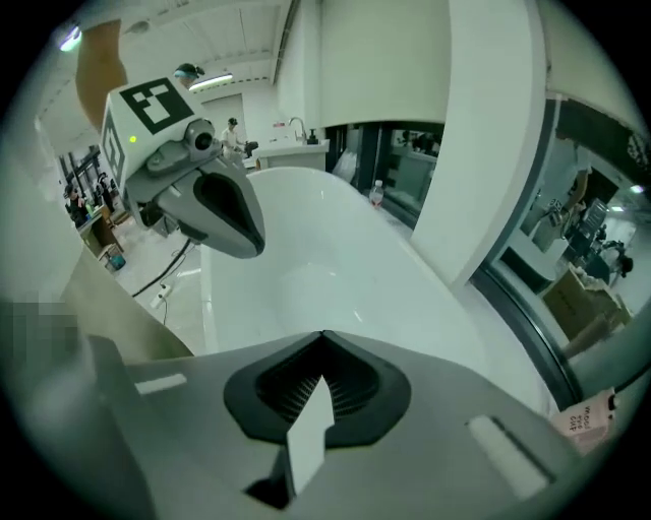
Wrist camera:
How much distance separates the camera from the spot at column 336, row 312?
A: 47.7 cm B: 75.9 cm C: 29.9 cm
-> B
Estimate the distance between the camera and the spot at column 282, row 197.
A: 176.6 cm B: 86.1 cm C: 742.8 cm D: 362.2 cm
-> B
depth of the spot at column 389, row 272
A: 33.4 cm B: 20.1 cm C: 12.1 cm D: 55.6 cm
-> D
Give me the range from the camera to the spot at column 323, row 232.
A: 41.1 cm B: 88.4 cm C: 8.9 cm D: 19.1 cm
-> B
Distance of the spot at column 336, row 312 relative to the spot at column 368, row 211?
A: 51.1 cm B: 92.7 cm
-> A
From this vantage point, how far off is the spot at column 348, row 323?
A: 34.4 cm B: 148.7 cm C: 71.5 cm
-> C
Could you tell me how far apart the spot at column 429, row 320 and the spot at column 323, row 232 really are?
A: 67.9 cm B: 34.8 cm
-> A
